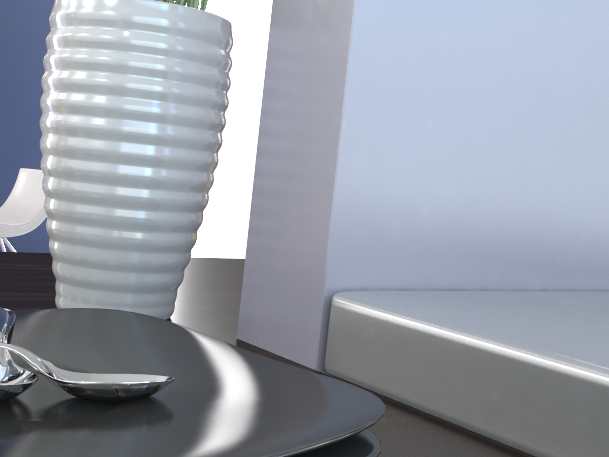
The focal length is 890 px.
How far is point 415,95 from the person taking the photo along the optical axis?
0.63m

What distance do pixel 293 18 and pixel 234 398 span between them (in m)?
0.37

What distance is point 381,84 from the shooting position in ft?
2.00

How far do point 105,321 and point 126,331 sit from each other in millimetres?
19

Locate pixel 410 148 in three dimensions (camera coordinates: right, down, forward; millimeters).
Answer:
(76, -57, 632)

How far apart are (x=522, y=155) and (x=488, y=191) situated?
0.05 metres

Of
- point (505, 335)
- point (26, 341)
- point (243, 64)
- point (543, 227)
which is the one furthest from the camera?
point (243, 64)

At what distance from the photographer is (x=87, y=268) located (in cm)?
68

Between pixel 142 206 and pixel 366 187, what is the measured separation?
0.17 meters

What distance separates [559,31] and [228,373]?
467 mm

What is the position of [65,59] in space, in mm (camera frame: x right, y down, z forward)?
(-178, -126, 657)

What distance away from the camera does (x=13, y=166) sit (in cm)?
685

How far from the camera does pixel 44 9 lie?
684 cm

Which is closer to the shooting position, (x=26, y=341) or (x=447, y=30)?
(x=26, y=341)

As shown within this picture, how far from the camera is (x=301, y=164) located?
24.6 inches

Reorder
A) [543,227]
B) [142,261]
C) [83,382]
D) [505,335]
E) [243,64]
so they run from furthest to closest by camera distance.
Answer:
[243,64] > [543,227] > [142,261] > [505,335] > [83,382]

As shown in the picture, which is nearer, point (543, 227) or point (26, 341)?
point (26, 341)

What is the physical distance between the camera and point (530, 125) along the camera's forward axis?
27.8 inches

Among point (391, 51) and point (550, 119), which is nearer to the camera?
point (391, 51)

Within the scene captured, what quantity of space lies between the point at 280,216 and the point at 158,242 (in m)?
0.10

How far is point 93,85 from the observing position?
2.12ft

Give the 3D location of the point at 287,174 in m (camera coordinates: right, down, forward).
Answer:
(-0.01, -0.04, 0.64)

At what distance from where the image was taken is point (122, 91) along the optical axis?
0.65m
